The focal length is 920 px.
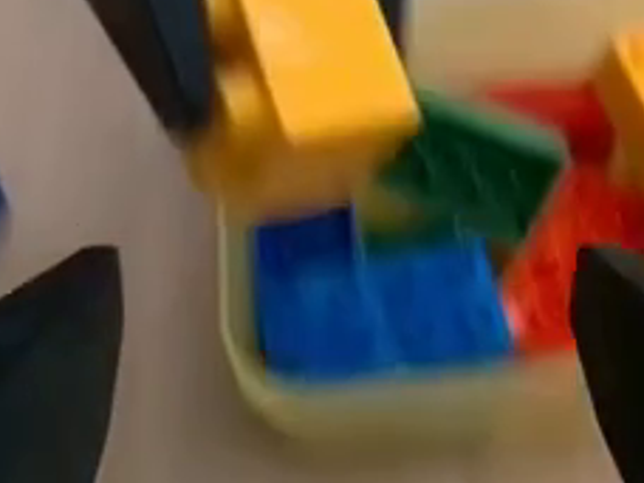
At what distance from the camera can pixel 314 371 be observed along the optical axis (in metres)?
0.241

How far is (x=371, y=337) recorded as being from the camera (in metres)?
0.245

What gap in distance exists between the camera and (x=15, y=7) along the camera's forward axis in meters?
0.375

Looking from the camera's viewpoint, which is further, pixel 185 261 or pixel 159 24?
pixel 185 261

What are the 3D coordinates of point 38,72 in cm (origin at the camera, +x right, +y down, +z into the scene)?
(-11.4, -6.8, 35.5)

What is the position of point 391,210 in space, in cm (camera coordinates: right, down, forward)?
(2.1, -1.0, 28.8)

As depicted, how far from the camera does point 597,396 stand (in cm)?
10.6

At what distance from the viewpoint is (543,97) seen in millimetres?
303

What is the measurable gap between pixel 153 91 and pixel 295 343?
0.438ft

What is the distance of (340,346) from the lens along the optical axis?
24.3 centimetres

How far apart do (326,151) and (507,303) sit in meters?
0.164

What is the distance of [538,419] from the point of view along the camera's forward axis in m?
0.281

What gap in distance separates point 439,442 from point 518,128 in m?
0.095

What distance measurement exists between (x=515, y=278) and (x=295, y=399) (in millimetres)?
80

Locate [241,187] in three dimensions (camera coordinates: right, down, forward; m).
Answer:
(-0.011, -0.008, 0.126)

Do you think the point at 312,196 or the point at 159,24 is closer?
the point at 159,24

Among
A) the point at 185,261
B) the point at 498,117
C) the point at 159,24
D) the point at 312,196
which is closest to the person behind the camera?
the point at 159,24

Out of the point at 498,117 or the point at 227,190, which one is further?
the point at 498,117

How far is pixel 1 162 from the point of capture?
13.03 inches

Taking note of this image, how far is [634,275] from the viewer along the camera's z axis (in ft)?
0.321

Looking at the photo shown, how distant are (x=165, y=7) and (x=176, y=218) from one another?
20.8 cm

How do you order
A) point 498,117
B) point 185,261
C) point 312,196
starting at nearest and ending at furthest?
1. point 312,196
2. point 498,117
3. point 185,261
